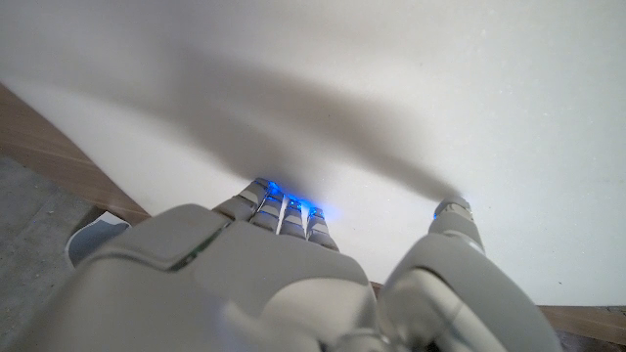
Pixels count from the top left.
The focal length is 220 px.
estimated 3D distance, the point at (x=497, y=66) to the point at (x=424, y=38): 0.03 meters
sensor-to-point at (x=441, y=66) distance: 0.08 meters
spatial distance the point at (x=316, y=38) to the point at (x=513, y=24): 0.06 meters
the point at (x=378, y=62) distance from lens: 0.08 meters
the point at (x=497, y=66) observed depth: 0.07 meters
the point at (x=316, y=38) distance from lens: 0.08 meters
